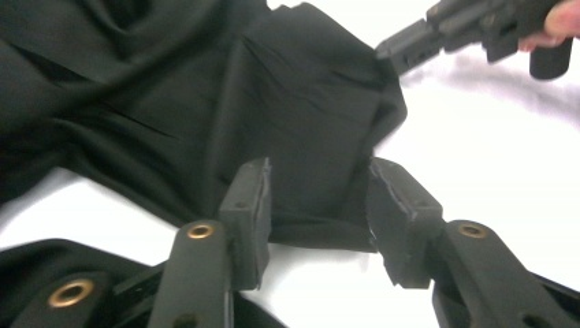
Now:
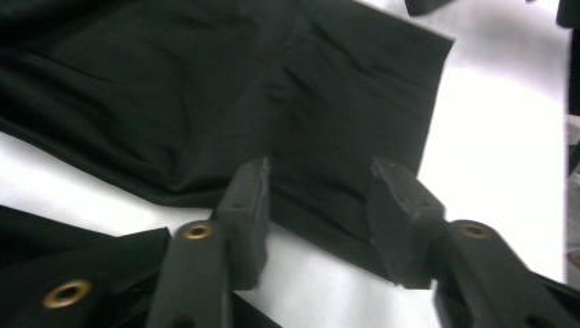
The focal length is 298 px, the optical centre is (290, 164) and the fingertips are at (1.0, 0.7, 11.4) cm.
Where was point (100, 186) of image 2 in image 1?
[151, 219]
